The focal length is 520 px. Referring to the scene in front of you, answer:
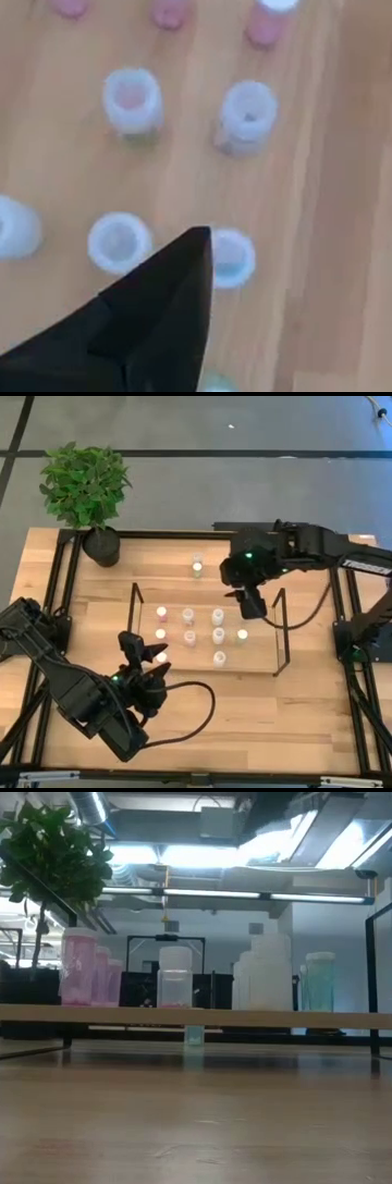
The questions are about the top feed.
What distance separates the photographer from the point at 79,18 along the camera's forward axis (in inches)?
14.34

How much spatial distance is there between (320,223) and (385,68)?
142mm

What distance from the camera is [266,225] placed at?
347 mm

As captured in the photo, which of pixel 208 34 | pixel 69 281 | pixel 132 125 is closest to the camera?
pixel 132 125

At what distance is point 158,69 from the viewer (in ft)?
1.185

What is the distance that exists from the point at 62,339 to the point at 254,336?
28.3cm

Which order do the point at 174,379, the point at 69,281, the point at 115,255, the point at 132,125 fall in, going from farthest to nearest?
1. the point at 69,281
2. the point at 132,125
3. the point at 115,255
4. the point at 174,379

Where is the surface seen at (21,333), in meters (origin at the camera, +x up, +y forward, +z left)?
(-0.080, 0.329, 0.101)

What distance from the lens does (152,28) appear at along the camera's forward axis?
0.366m

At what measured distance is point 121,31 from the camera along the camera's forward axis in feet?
1.195

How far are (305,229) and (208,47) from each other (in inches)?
5.92

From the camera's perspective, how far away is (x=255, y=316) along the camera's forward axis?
337 mm

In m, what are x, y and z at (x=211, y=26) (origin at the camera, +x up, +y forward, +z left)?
(0.120, 0.368, -0.012)

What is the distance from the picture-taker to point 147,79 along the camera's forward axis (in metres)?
0.294

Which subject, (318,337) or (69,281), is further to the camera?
(318,337)

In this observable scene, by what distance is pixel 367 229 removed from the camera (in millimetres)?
393

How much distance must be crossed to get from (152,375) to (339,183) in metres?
0.350

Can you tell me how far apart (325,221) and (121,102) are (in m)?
0.181

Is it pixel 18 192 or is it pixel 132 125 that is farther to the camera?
pixel 18 192

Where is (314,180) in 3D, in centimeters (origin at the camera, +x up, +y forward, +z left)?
(1.2, 39.7, -9.1)

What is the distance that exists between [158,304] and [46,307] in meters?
0.275

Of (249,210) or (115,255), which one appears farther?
(249,210)

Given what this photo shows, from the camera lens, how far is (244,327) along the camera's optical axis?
0.335m
